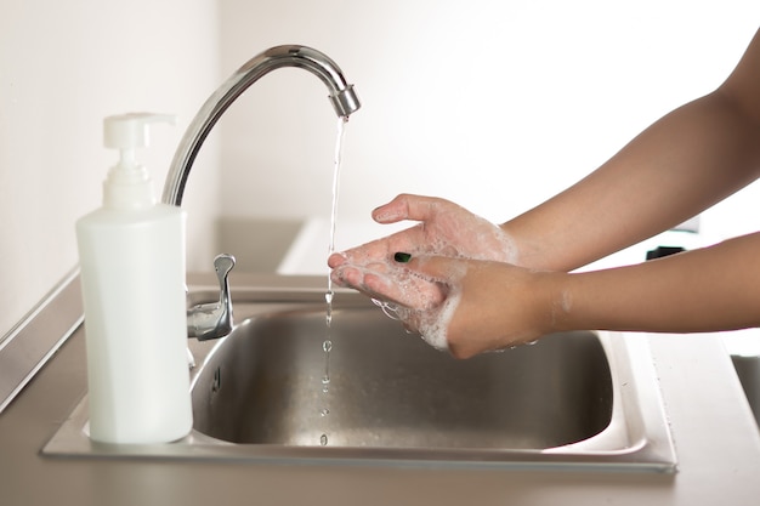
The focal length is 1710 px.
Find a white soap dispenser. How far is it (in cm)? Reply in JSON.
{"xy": [135, 300], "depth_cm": 110.7}
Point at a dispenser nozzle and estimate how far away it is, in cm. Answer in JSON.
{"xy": [131, 131], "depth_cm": 109.1}
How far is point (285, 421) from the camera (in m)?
1.460
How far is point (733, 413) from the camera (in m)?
1.237
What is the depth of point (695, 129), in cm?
133.8
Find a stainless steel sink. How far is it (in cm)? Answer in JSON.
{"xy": [403, 396], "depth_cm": 147.5}
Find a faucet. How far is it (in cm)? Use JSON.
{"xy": [200, 130], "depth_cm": 128.8}
